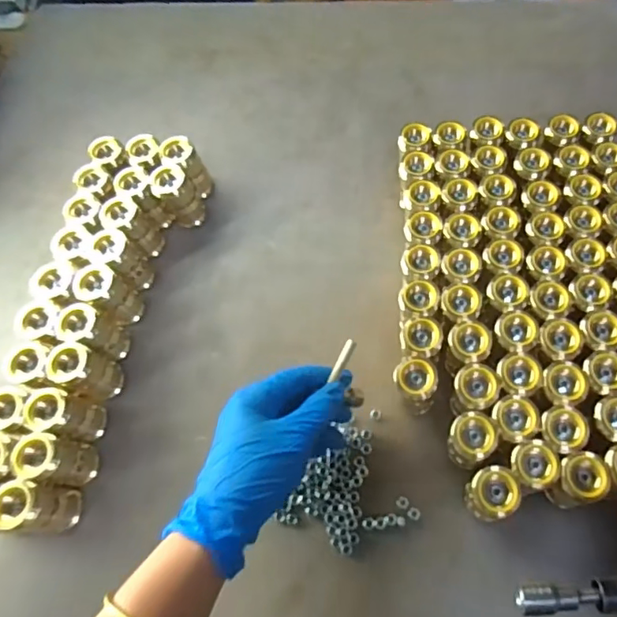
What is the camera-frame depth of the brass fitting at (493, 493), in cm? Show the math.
Edge pixels: (465, 493), (522, 493)
Physical span across the view ~ 4.0 cm
Span in pixels = 522 - 465 = 57 px
Focal length ~ 520 px
Depth = focal length * physical span / span in pixels = 520 * 4.0 / 57 = 36.5 cm
